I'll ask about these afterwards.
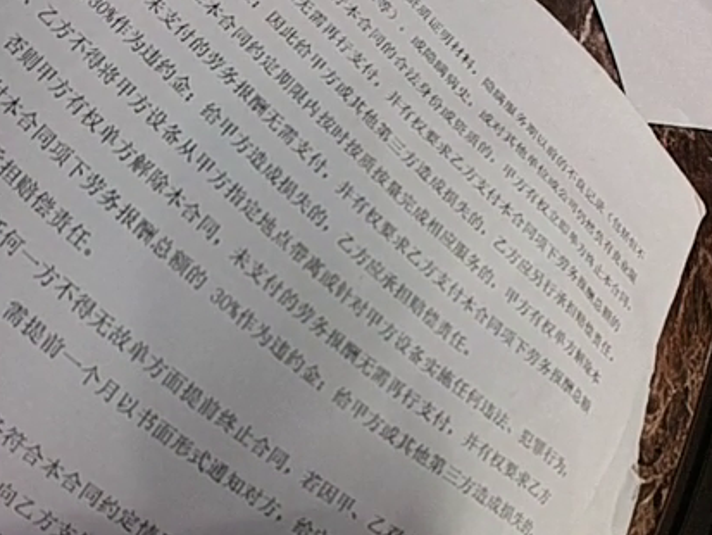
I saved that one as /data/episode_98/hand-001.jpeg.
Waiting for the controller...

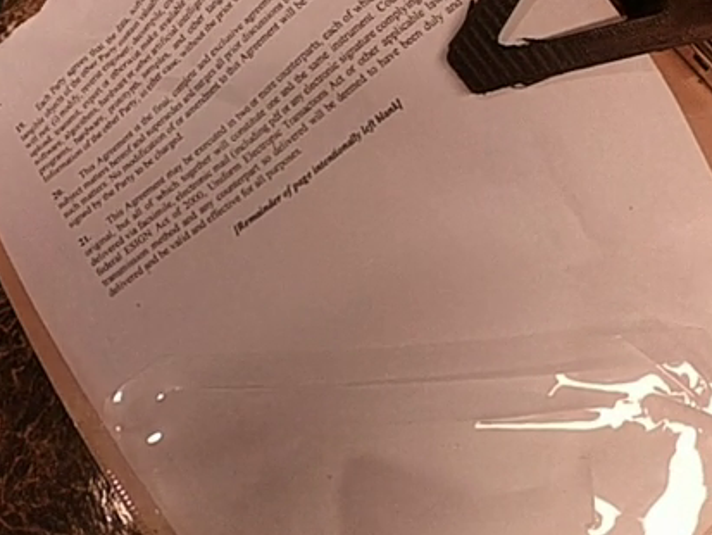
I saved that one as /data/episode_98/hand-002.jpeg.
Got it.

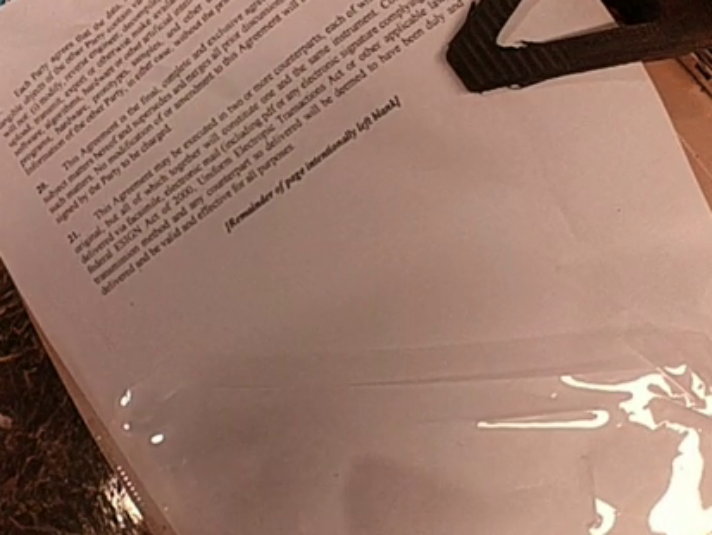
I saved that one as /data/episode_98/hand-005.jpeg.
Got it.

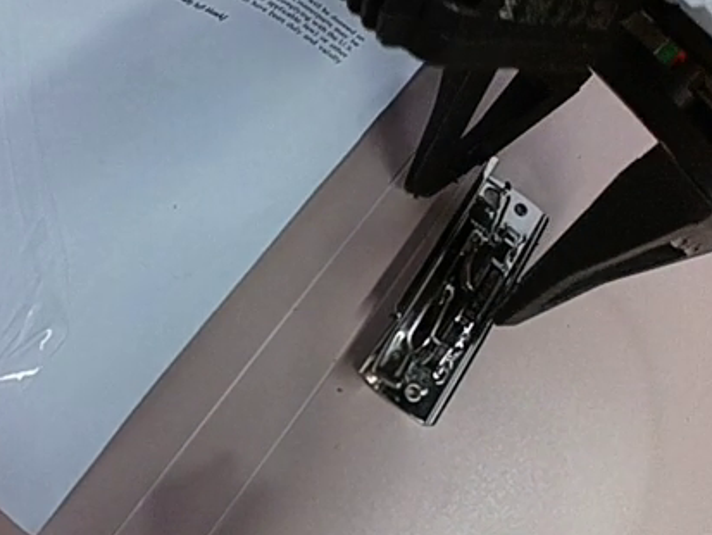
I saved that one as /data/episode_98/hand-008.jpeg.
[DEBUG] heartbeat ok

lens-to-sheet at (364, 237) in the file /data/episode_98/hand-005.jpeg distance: 19.0 cm
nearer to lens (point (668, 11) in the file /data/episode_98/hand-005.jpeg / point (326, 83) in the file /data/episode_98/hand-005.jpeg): Point (668, 11) in the file /data/episode_98/hand-005.jpeg
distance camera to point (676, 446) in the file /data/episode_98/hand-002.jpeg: 16.8 cm
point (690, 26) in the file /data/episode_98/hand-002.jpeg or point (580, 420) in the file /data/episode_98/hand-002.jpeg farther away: Point (580, 420) in the file /data/episode_98/hand-002.jpeg
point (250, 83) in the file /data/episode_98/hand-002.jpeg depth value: 19.6 cm
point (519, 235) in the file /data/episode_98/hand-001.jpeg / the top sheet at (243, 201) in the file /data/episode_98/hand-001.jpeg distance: 7.2 cm
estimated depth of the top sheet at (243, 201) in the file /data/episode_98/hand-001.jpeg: 11.3 cm
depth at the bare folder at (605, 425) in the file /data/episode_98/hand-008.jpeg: 20.2 cm
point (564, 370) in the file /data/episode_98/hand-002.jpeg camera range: 17.5 cm
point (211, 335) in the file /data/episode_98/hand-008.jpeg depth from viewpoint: 17.0 cm
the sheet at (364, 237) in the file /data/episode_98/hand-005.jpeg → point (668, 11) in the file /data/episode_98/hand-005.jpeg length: 11.6 cm
